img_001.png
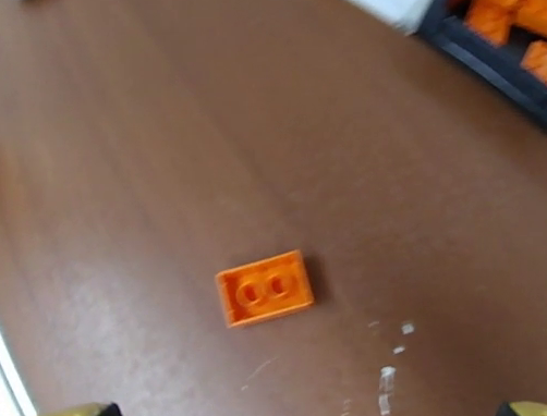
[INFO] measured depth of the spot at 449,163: 28.9 cm
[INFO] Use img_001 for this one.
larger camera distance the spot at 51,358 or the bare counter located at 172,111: the bare counter located at 172,111
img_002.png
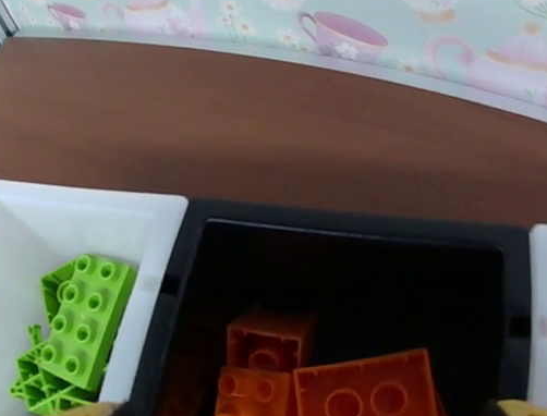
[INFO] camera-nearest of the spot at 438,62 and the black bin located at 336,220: the black bin located at 336,220
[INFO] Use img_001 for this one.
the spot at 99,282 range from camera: 29.3 cm
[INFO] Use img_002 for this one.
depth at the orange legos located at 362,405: 15.4 cm
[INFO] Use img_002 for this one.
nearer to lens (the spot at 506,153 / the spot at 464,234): the spot at 464,234
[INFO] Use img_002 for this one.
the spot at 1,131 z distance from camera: 35.4 cm
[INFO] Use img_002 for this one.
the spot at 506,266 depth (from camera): 12.6 cm
